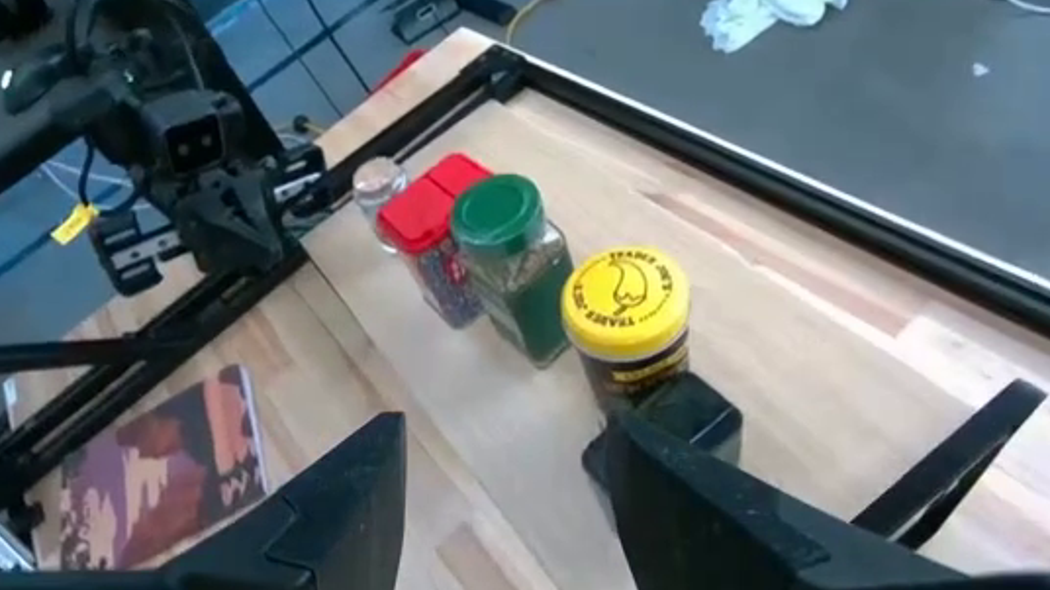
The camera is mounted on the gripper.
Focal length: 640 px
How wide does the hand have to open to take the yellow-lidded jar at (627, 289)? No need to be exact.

5 centimetres

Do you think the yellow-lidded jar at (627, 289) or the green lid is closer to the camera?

the yellow-lidded jar

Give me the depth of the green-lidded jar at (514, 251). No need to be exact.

30 centimetres

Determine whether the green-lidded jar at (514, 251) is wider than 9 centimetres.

no

